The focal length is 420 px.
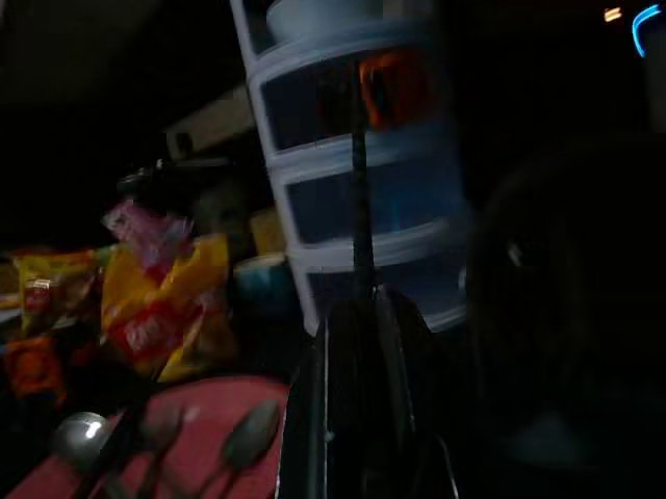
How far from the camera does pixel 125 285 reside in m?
0.51

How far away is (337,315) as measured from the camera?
8.6cm

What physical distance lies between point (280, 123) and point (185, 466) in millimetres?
337

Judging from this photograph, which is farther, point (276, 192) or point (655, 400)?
point (276, 192)

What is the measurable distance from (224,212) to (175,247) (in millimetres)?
201

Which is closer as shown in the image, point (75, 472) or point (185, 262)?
point (75, 472)

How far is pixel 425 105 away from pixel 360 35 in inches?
3.54

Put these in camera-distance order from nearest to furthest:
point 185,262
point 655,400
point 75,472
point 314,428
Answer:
point 314,428 < point 655,400 < point 75,472 < point 185,262

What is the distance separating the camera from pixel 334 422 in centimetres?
6.4

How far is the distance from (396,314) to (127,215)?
0.49m

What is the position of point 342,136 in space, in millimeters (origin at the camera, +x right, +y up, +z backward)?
(13, 105, -432)

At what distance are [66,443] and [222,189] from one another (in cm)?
45.3

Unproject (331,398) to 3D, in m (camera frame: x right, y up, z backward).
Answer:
(0.000, -0.026, -0.067)

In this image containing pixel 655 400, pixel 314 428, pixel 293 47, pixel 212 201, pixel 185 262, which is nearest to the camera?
pixel 314 428

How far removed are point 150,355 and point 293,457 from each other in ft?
1.61

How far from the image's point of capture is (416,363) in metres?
0.07

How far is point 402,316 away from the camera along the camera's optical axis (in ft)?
0.27

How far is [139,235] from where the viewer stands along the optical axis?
495 mm

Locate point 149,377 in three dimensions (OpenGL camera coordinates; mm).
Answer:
(-219, -169, -502)

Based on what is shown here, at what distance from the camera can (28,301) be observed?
2.782 ft

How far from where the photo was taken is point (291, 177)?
1.508ft

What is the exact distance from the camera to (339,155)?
1.403 feet

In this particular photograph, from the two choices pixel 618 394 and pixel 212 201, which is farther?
pixel 212 201
